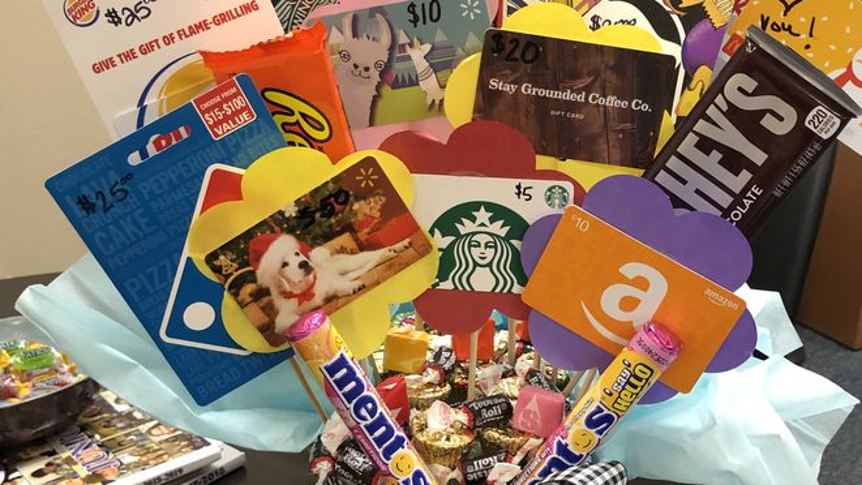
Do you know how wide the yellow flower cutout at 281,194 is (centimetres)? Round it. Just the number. 10
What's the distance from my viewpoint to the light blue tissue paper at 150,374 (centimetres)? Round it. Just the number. 63
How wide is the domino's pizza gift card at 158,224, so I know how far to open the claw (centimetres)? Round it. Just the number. 10
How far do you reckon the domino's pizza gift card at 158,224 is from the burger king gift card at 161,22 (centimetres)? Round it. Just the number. 10
